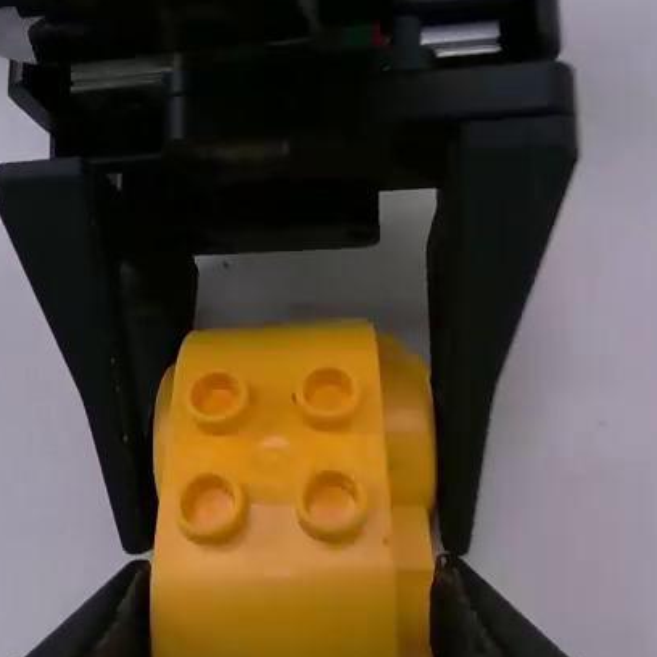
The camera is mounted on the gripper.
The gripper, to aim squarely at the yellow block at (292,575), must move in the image up.
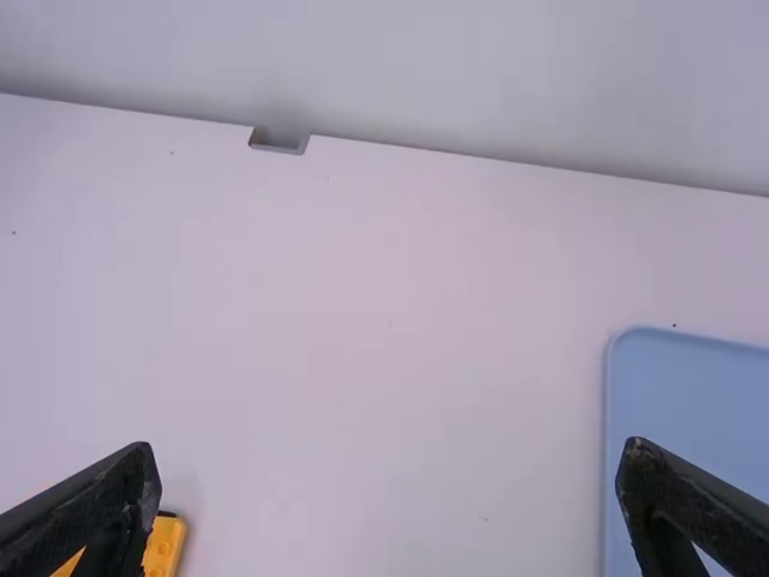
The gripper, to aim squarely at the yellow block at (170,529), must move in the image down.
